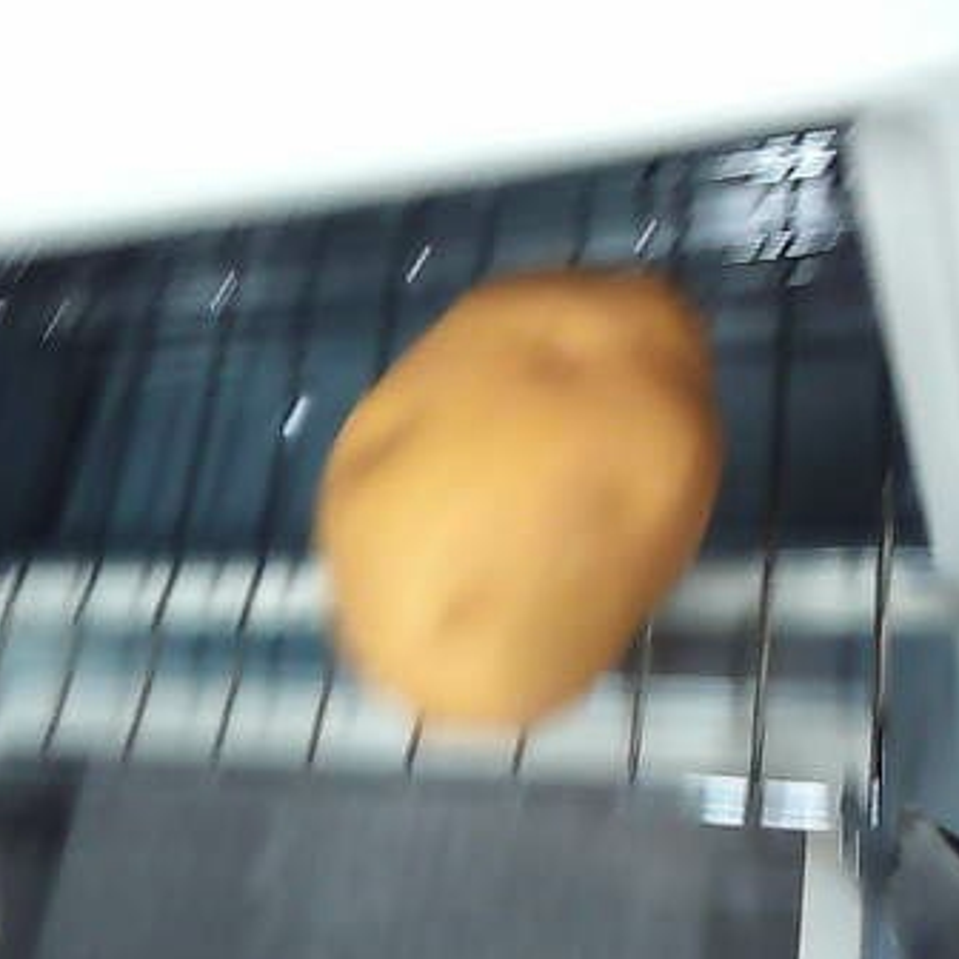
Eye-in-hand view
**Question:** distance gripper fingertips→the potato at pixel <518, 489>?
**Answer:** Looks like 7.5 centimetres.

